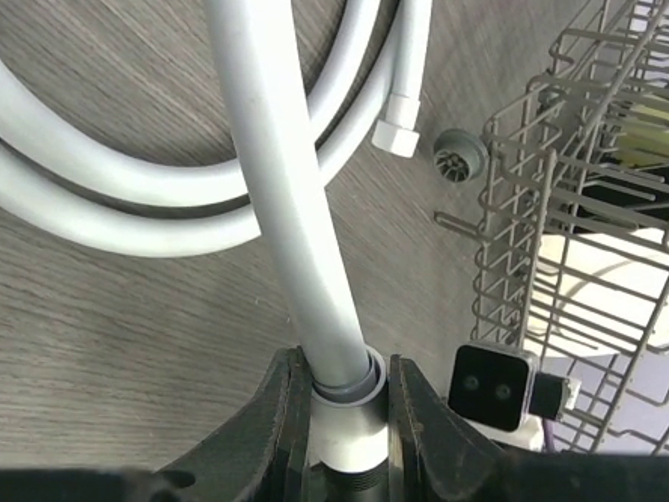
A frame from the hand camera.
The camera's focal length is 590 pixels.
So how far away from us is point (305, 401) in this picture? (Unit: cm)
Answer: 12.0cm.
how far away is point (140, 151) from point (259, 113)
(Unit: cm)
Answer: About 13.0cm apart.
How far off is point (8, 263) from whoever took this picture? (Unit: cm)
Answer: 18.2cm or so.
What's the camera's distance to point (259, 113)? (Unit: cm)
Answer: Somewhere near 9.1cm.
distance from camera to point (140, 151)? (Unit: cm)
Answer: 20.8cm.
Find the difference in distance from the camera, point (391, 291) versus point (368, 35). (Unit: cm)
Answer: Point (391, 291) is 14.7cm farther back.
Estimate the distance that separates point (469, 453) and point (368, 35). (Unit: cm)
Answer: Straight line: 22.9cm.
